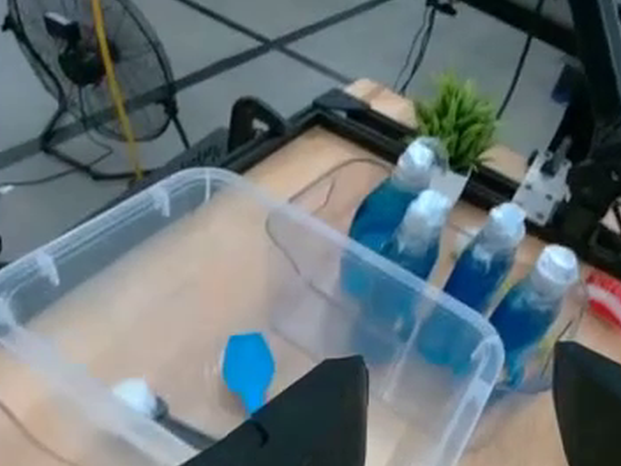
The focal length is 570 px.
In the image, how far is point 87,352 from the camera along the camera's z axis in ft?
1.542

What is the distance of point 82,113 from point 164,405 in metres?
1.771

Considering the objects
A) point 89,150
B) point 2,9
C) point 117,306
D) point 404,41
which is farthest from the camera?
point 404,41

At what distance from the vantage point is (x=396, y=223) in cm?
48.5

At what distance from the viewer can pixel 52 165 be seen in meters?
2.012

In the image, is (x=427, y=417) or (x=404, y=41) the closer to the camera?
(x=427, y=417)

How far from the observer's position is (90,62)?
1842 mm

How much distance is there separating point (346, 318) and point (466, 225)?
0.994 feet

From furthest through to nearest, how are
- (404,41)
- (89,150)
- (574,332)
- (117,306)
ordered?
(404,41) > (89,150) > (574,332) > (117,306)

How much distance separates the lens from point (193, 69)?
2.731 meters

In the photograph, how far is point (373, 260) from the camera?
1.290 feet

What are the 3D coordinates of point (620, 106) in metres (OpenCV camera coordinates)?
(0.345, -0.142, 0.598)

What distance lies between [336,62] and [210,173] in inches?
110.61

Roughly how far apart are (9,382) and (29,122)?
6.375 ft

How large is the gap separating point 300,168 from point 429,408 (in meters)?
0.353

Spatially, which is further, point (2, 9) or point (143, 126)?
point (2, 9)

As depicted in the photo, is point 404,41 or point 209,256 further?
point 404,41

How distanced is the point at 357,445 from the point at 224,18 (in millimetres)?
3386

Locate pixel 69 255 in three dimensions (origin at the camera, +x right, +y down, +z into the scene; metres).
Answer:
(-0.137, 0.014, 0.355)

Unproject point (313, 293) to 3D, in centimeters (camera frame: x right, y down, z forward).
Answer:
(0.4, 4.8, 45.3)

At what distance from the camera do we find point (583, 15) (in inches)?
23.37

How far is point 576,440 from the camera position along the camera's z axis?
0.282 ft

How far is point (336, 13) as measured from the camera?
362.9 cm
